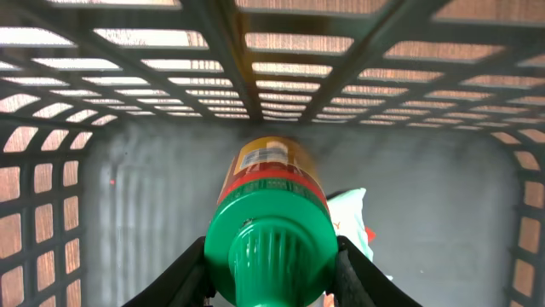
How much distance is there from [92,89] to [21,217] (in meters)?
0.12

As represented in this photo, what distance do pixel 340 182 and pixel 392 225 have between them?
5.9 centimetres

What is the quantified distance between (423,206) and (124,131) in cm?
26.2

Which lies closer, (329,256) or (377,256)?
(329,256)

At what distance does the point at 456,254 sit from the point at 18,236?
33.2 cm

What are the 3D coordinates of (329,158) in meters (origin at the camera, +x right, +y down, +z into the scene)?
(0.047, 0.003, 0.232)

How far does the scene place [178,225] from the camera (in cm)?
24.1

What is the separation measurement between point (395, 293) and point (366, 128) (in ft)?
0.59

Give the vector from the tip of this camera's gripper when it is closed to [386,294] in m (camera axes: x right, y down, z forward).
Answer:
(0.025, -0.004, -0.037)

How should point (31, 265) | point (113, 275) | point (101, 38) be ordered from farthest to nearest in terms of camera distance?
point (113, 275) → point (31, 265) → point (101, 38)

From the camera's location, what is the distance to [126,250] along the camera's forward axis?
0.24 m

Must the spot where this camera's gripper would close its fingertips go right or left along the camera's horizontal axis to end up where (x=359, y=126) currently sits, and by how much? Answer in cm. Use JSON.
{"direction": "right", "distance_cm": 7.1}

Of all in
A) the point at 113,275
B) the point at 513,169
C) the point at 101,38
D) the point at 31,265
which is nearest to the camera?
the point at 101,38

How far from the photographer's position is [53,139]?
7.33 inches

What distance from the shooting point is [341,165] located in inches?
9.16

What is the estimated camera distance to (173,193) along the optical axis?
0.24 metres

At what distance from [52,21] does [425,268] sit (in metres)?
0.29

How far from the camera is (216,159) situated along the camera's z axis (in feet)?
0.77

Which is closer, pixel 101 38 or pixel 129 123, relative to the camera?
pixel 101 38

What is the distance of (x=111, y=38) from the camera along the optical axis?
71 mm

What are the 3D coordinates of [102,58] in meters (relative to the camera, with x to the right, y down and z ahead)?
(-0.054, -0.030, 0.086)

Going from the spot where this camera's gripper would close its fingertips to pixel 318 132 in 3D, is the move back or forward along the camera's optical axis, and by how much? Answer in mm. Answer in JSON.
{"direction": "forward", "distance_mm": 134}

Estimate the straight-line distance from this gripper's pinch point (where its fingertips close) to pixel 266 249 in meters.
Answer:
0.03

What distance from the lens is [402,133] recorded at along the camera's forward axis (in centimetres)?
22.7

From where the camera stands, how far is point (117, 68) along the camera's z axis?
9.6cm

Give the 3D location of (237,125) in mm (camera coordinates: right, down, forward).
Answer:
(-30, -23, 230)
